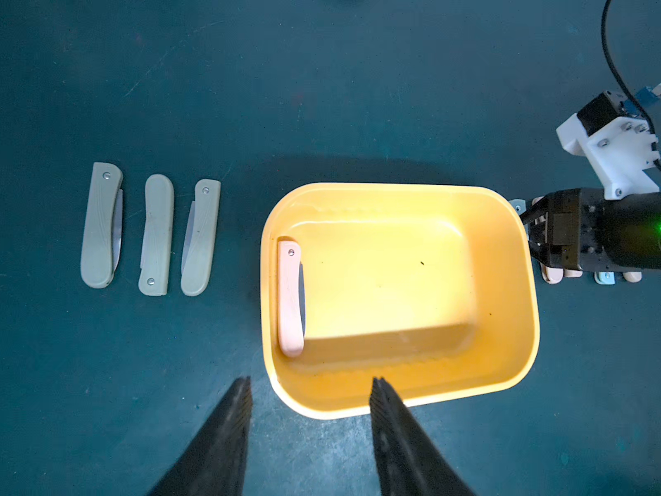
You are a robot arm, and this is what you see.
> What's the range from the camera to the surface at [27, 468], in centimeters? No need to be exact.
20
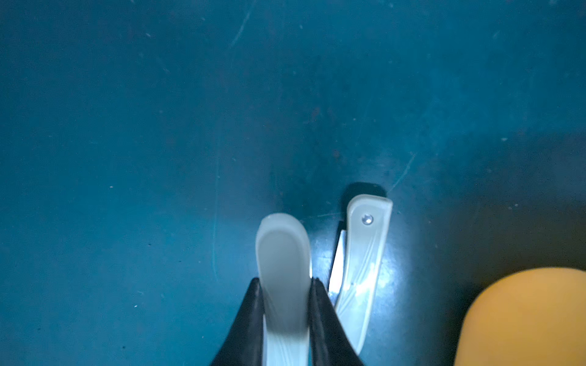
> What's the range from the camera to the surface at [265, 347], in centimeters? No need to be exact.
9
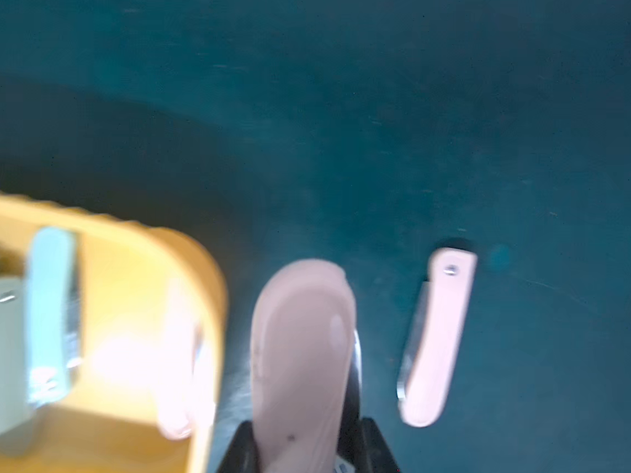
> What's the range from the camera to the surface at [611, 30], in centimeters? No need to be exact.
21
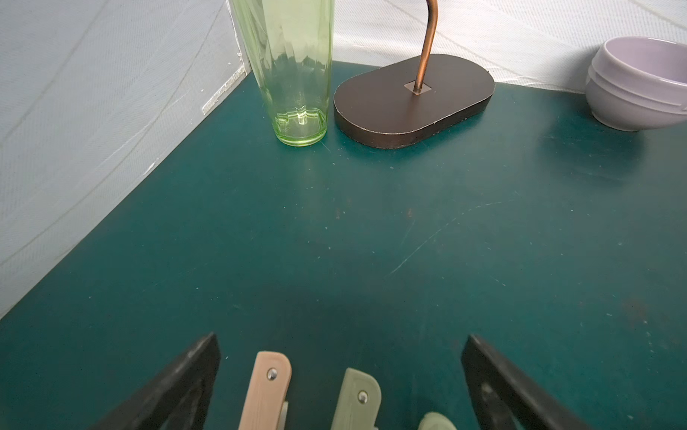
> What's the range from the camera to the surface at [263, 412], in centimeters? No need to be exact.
13
